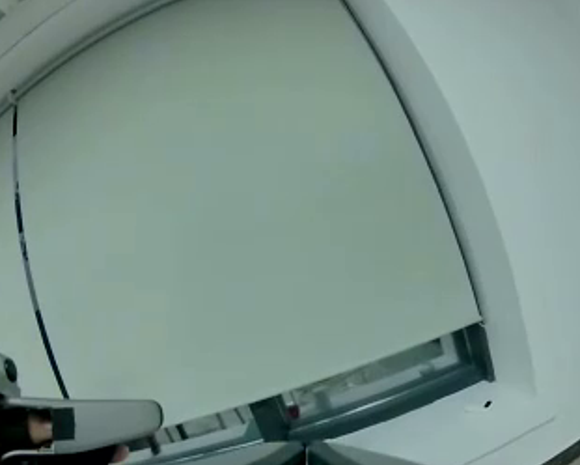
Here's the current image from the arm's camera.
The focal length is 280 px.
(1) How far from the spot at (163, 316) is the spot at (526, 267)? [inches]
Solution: 47.8 inches
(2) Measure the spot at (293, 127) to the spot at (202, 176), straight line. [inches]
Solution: 14.4 inches
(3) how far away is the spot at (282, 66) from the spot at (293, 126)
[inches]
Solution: 11.2 inches
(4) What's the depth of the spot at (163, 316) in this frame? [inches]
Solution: 36.8 inches
